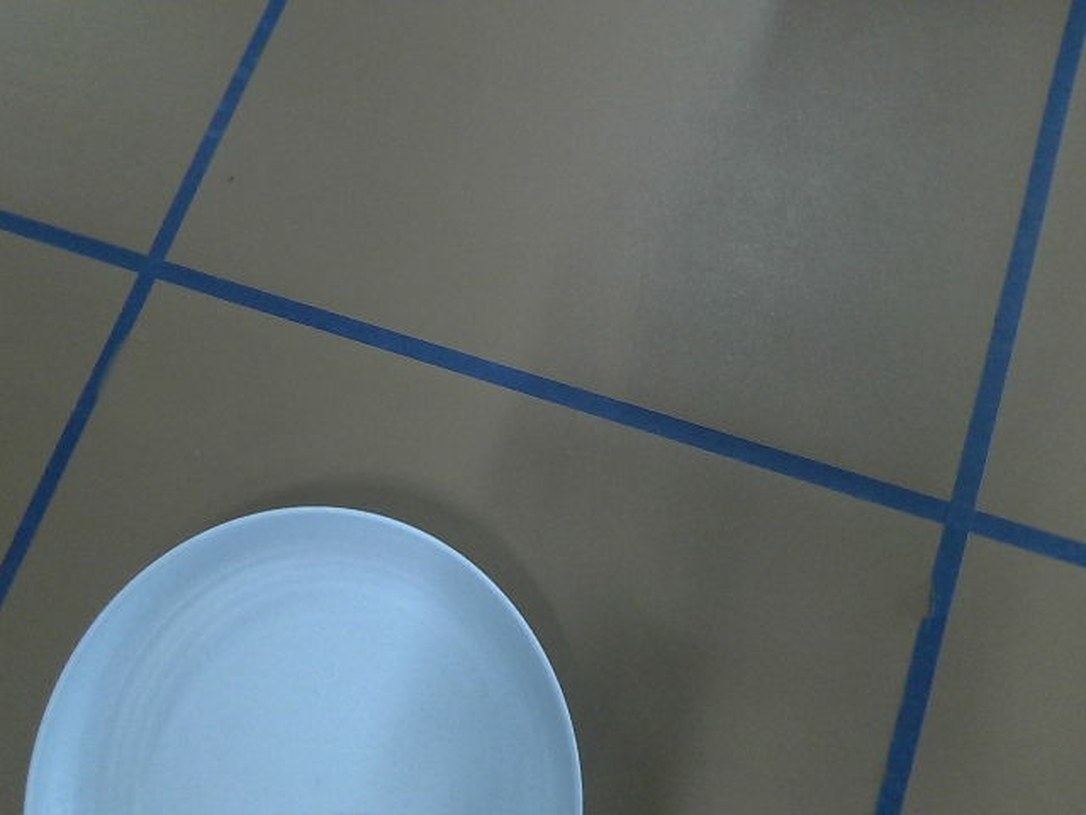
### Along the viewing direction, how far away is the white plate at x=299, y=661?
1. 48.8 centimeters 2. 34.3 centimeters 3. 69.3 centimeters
2

